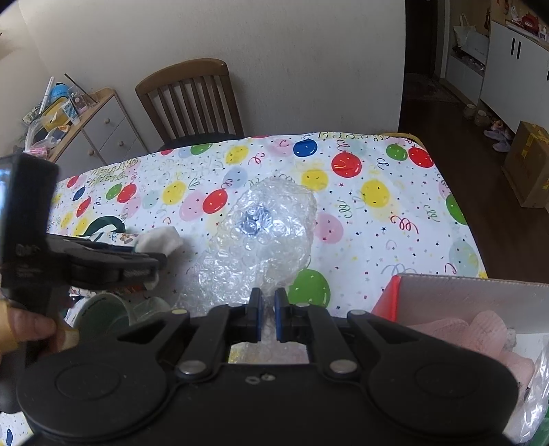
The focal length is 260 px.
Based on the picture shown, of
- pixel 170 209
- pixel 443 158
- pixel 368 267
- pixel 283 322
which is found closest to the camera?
pixel 283 322

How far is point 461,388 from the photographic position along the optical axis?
0.127 feet

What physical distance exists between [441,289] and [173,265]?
285mm

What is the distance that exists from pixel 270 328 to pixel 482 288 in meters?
0.14

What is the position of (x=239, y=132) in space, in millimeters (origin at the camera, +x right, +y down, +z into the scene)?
(-128, -430, 1023)

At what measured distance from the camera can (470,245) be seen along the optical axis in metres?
0.24

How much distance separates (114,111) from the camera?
911mm

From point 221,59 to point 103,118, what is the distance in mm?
559

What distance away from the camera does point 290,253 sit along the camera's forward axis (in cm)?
14.9

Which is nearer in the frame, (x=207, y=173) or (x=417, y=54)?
(x=207, y=173)

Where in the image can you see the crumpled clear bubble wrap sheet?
(268, 226)

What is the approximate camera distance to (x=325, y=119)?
1068 millimetres

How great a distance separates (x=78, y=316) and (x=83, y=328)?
14 mm

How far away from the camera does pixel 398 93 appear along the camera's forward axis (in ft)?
3.00

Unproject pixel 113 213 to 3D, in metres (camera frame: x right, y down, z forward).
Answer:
(-0.274, -0.036, 0.388)

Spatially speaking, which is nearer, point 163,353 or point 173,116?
point 163,353

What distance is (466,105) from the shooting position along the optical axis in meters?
1.59

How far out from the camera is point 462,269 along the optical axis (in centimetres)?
22.8
